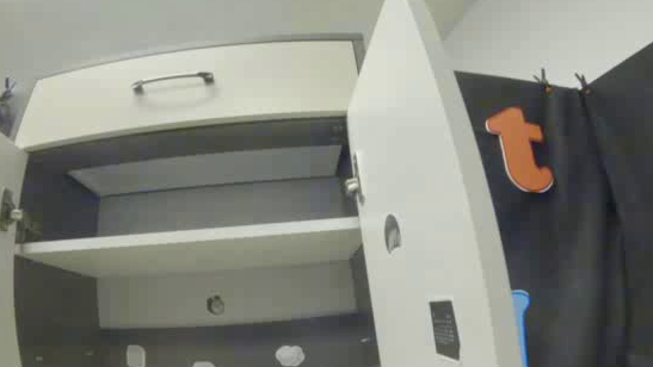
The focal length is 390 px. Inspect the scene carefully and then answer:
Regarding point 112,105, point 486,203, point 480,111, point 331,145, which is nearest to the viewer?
point 486,203

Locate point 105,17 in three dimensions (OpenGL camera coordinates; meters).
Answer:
(-0.992, 0.866, -1.351)

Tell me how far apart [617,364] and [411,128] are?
3.112 feet

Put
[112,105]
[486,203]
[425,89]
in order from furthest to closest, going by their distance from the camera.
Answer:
[112,105] → [425,89] → [486,203]

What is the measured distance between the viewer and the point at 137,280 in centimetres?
61.7

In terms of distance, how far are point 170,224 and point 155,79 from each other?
1.000ft

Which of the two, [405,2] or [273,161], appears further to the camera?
[273,161]

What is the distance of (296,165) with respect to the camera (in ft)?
2.025

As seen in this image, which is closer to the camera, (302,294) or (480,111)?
(302,294)

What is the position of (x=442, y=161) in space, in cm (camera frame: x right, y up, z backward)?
(6.6, 1.5, -21.1)

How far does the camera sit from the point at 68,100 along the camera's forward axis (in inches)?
17.90

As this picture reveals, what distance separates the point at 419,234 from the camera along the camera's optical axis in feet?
0.828

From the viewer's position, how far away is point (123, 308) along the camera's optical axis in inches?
23.40

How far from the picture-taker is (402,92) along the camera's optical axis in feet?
0.878

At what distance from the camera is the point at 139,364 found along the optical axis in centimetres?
56.2

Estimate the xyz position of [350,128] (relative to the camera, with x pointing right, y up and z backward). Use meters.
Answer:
(0.027, 0.075, -0.451)

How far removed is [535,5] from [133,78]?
4.713 ft

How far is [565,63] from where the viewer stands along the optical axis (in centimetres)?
107.0

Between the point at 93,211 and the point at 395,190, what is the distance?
1.931 ft

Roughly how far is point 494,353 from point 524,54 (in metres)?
1.469

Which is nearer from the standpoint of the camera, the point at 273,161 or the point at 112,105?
the point at 112,105

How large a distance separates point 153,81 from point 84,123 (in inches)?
4.47

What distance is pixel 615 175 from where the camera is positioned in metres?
0.817
